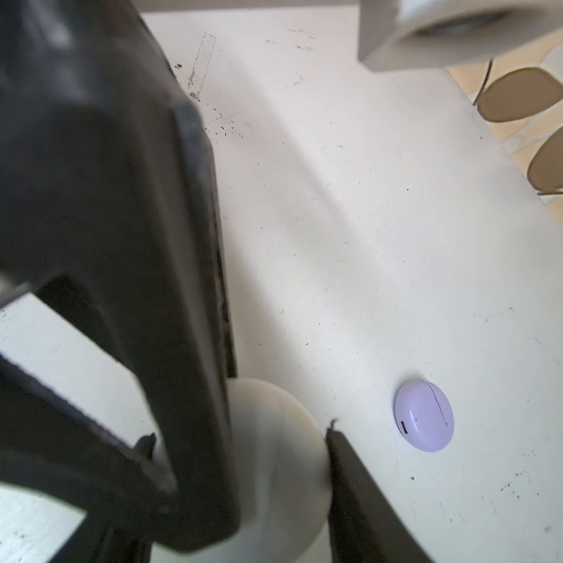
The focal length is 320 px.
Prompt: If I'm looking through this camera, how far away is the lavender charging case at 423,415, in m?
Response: I'd say 0.243m.

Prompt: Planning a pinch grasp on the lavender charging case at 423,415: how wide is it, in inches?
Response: 1.9in or so.

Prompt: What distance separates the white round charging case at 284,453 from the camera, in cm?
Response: Roughly 7.9cm.

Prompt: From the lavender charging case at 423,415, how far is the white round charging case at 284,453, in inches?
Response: Roughly 8.6in in a straight line.

